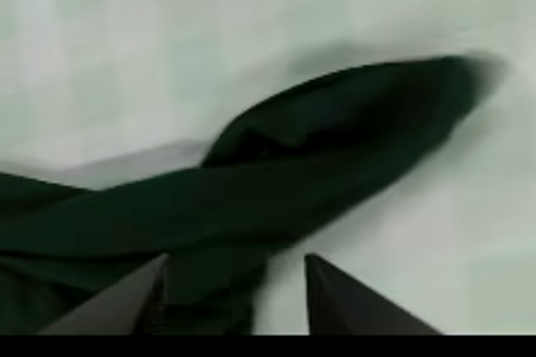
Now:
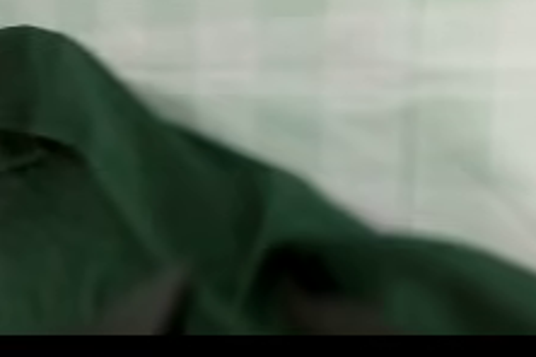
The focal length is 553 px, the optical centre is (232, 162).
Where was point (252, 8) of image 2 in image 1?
[78, 110]
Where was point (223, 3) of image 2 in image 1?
[57, 111]
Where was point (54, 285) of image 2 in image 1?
out of view
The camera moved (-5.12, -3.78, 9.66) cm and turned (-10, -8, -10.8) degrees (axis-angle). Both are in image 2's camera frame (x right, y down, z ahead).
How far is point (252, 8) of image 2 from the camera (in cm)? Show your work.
In image 1: (78, 110)
Lens distortion: small
Without the rotation = (78, 110) rotated by (10, 8, 10.8) degrees = (176, -8)
Shift in x = 176 - 252 = -76 px
Pixels from centre = 176 - 232 = -56 px
Depth = (focal length × move right - pixels from centre × move ahead) / shift = (553 × (-5.12) - (-56) × 9.66) / (-76) = (-2831.36 - (-540.96)) / (-76) = -2290.4 / (-76) = 30.1 cm
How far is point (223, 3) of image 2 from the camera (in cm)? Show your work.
In image 1: (57, 111)
Lens distortion: small
Without the rotation = (57, 111) rotated by (10, 8, 10.8) degrees = (156, -10)
Shift in x = 156 - 223 = -67 px
Pixels from centre = 156 - 232 = -76 px
Depth = (focal length × move right - pixels from centre × move ahead) / shift = (553 × (-5.12) - (-76) × 9.66) / (-67) = (-2831.36 - (-734.16)) / (-67) = -2097.2 / (-67) = 31.3 cm
